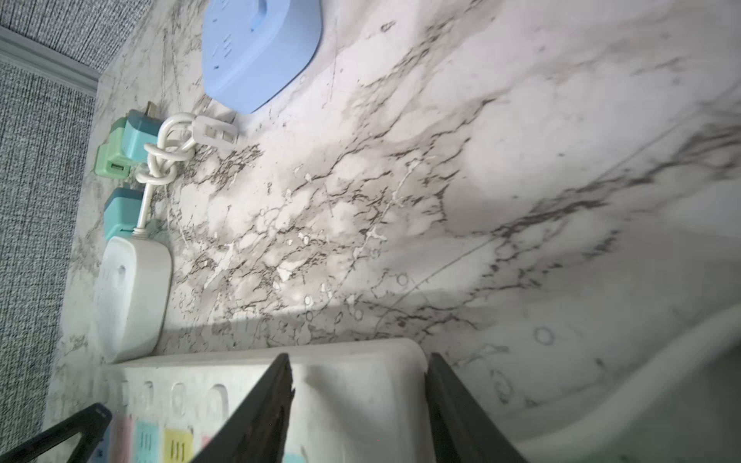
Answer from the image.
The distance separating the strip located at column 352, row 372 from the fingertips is 0.009 metres.
